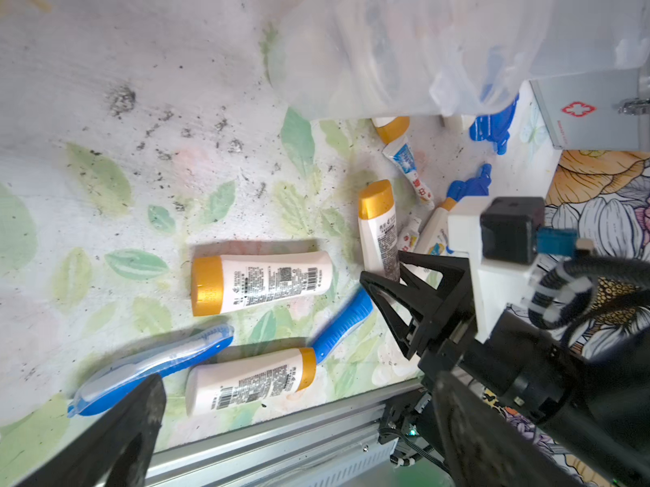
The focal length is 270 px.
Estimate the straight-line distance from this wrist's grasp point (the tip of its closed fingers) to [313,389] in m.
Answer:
0.235

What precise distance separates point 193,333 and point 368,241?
0.546 ft

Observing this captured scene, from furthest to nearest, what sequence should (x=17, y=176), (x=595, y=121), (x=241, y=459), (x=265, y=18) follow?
1. (x=595, y=121)
2. (x=241, y=459)
3. (x=265, y=18)
4. (x=17, y=176)

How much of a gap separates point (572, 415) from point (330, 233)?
0.671 ft

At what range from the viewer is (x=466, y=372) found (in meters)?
0.232

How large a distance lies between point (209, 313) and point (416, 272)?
0.768ft

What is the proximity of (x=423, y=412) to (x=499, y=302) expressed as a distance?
0.323 metres

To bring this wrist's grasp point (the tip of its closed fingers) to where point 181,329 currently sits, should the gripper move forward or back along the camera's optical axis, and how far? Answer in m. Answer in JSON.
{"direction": "forward", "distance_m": 0.101}

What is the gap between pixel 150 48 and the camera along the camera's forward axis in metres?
0.144

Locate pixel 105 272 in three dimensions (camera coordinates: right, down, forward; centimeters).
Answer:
(-13.6, 1.7, 15.8)

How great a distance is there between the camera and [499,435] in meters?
0.072

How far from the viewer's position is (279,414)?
28.6 cm

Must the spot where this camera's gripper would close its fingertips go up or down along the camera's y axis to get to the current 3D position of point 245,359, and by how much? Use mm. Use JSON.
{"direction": "down", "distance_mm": 45}

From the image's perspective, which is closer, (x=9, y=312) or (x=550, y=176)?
(x=9, y=312)

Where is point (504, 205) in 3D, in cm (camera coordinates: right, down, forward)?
(11.5, -2.4, 18.7)

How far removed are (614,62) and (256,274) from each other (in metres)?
0.320

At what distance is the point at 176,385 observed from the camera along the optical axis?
0.676 feet

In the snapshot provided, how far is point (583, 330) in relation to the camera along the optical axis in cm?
58.8

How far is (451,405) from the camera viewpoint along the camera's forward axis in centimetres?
9.2

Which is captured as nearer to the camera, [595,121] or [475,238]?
[475,238]

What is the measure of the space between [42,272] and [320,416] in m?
0.292

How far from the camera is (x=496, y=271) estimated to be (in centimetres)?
18.5

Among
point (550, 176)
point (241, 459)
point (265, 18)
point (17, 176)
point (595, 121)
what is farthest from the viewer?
point (550, 176)

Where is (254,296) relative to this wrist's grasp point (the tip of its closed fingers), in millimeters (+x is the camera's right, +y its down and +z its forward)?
(-45, -11, 105)

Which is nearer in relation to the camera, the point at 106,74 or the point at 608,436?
the point at 106,74

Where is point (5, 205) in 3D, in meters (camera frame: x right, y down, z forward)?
(-0.162, -0.018, 0.124)

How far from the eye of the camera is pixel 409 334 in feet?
0.846
